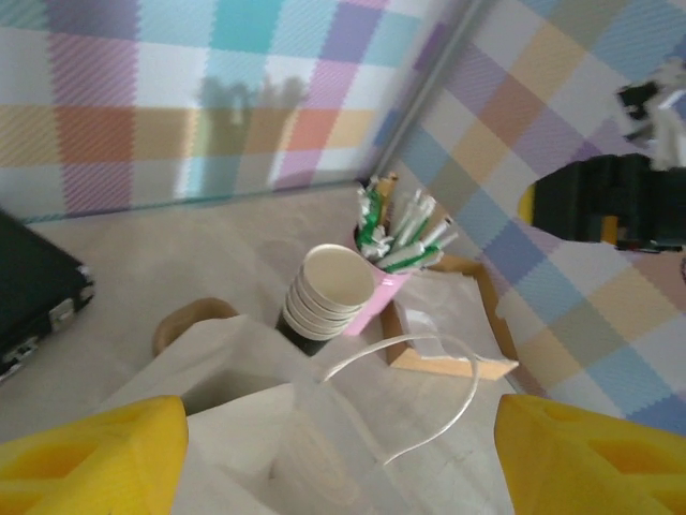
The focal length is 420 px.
Q1. What's the 3D distance the white paper bag at [230, 359] to the spot at pixel [342, 297]? No need to be exact. Reply in plain English.
A1. Around 178 mm.

Q2. What is the depth value of the white paper bag at [230, 359]? No need to be exact. Reply in plain English.
A2. Estimated at 332 mm.

Q3. Tell me the distance between the camera and the spot at pixel [219, 219]. No need to be exact. Reply in plain English.
A3. 703 mm from the camera.

Q4. Is the spot at pixel [28, 73] farther from the camera than the spot at pixel [166, 373]?
A4. yep

